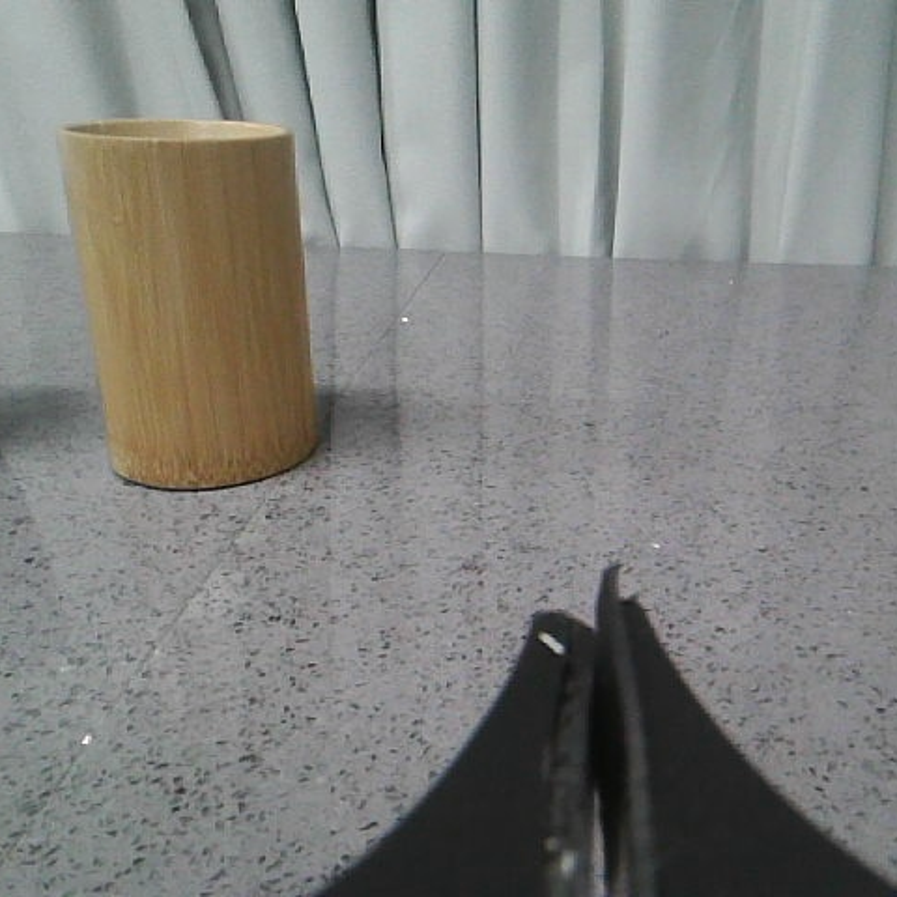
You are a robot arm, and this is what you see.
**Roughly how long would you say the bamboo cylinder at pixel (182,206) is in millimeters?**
150 mm

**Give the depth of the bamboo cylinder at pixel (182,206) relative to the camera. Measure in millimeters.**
317 mm

